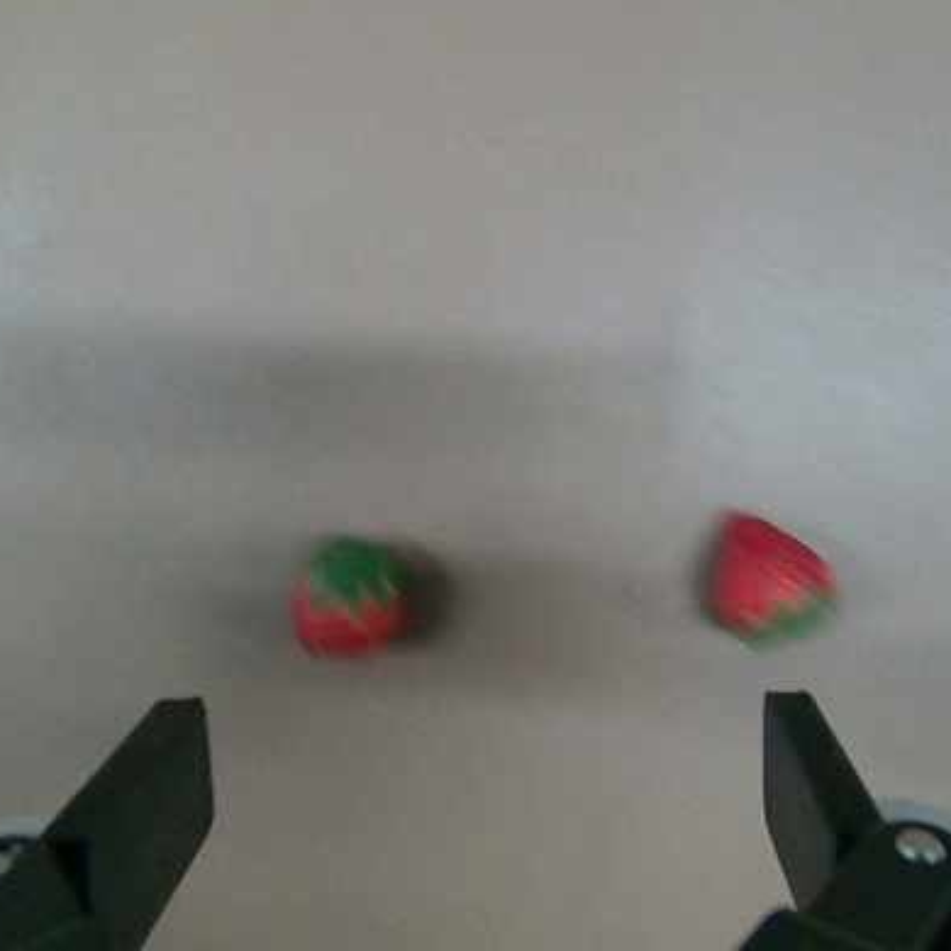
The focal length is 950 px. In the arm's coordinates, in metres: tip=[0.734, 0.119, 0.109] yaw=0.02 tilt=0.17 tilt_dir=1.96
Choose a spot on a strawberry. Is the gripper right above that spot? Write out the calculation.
Strawberry: at (774, 586)
Where the gripper would land: (533, 588)
Gap right in the picture ≈ 0.066 m
Gap up in the picture ≈ 0.005 m
Picture right, in the arm's axes = (cos(yaw), sin(yaw)) = (cos(0.02), sin(0.02)) = (1.000, 0.020)
Picture up, in the arm's axes = (-sin(yaw), cos(yaw)) = (-0.020, 1.000)
Move = gap right · picture right + gap up · picture up = 0.066 · (1.000, 0.020) + 0.005 · (-0.020, 1.000) = (0.066, 0.006) m
Target = tip + move = (0.734, 0.119) + (0.066, 0.006) = (0.800, 0.125) m
Distance to move = √(0.066² + 0.006²) = 0.066 m
Lined up (within 0.02 m)? 0.066 ≥ 0.02, so no
